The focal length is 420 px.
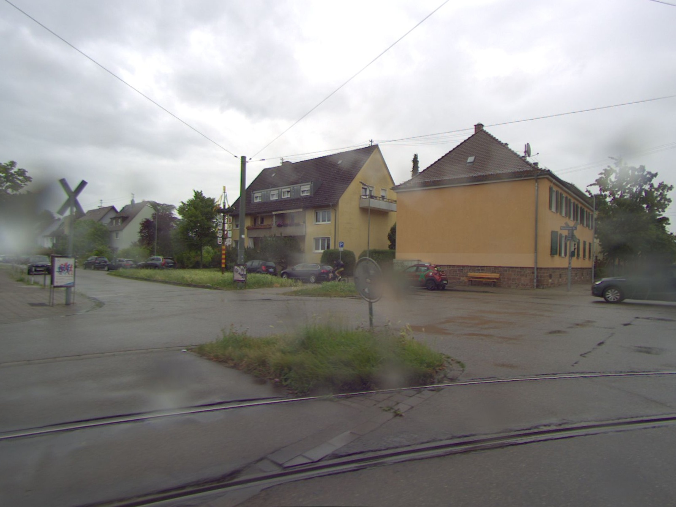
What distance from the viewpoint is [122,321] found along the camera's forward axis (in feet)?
30.1

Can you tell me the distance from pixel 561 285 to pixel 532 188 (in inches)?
236

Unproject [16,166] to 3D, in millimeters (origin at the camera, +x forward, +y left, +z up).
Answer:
(47930, 37724, 9816)

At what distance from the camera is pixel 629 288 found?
16.1 metres

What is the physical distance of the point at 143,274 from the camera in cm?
2778

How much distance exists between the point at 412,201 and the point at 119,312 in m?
23.5

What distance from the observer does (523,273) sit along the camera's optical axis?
2617cm

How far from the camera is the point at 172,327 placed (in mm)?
8326

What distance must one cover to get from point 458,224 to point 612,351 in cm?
2242

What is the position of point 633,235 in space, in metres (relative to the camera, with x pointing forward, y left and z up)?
(52.95, -36.79, 2.22)

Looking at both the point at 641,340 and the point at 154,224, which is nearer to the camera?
the point at 641,340

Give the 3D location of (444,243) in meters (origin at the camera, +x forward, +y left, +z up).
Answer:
(29.21, -7.41, 0.64)

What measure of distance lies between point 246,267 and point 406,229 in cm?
1287

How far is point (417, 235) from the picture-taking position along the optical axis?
30.5 metres

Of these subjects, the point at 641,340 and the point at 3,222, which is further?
the point at 3,222

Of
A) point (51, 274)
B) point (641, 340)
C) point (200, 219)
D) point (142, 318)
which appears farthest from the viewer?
point (200, 219)

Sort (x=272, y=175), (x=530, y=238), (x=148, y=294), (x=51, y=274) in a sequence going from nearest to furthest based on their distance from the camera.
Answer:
(x=51, y=274) < (x=148, y=294) < (x=530, y=238) < (x=272, y=175)

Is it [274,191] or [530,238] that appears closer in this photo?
[530,238]

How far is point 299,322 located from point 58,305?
34.1ft

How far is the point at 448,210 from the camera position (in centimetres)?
2909

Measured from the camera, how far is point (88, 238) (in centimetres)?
7455

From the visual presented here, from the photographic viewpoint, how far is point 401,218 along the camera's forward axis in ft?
103

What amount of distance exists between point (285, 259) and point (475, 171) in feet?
64.6
